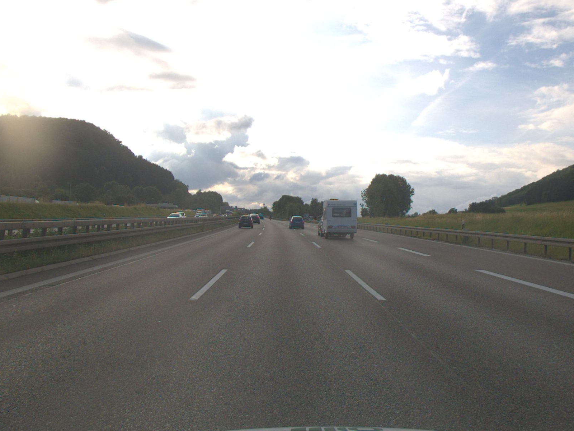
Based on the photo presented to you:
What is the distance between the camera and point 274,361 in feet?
19.8

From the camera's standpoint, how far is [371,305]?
9906 millimetres

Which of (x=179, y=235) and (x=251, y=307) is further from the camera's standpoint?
(x=179, y=235)

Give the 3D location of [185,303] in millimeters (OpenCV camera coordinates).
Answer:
(-1753, 1449, 10087)

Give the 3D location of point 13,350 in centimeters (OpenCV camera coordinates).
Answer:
(-306, 144, 661)

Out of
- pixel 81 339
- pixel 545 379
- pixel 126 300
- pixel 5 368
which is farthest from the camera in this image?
pixel 126 300

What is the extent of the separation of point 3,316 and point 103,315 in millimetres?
1479

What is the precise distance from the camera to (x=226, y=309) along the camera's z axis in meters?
9.45

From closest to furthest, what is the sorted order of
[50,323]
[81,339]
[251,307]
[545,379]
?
[545,379] → [81,339] → [50,323] → [251,307]

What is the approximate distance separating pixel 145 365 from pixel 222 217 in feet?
223

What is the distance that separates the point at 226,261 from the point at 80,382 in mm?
13634

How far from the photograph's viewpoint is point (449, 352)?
648 cm

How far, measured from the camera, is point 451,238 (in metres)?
35.8

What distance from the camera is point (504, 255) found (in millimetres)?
22732

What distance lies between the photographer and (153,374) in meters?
5.58

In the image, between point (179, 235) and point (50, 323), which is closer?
point (50, 323)

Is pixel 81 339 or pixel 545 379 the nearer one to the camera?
pixel 545 379

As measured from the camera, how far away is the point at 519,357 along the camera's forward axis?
20.5 ft

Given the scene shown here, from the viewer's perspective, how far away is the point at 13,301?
10.3 metres

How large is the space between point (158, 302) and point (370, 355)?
16.3 feet

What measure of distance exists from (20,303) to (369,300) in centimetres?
608

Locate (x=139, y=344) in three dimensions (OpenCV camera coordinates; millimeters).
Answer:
(-1726, 1444, 6865)

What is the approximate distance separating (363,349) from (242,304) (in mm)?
3749
